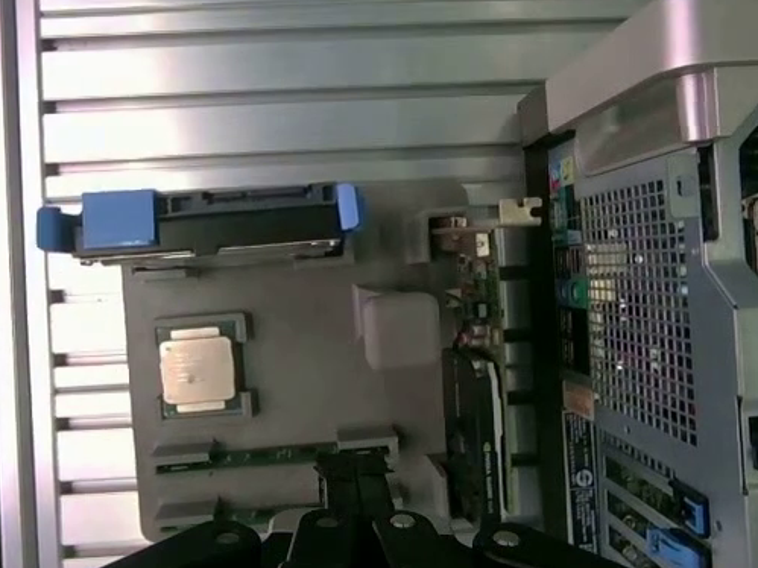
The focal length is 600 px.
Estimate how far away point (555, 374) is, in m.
0.364
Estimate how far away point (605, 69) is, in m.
0.263
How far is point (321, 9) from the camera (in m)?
0.384
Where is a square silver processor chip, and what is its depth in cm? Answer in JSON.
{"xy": [196, 354], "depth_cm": 35.2}
